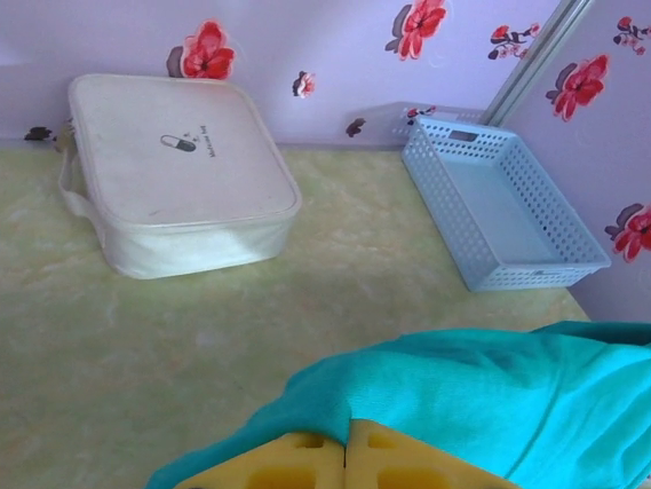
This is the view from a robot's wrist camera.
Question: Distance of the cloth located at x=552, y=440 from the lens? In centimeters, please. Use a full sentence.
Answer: The cloth located at x=552, y=440 is at a depth of 16.4 centimeters.

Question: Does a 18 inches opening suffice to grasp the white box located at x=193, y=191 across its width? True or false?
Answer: true

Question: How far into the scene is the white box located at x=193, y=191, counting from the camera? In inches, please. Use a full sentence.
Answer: The camera is separated from the white box located at x=193, y=191 by 19.3 inches.

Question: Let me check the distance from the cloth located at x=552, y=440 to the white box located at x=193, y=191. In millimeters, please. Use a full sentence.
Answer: From the cloth located at x=552, y=440 to the white box located at x=193, y=191 it is 431 millimeters.

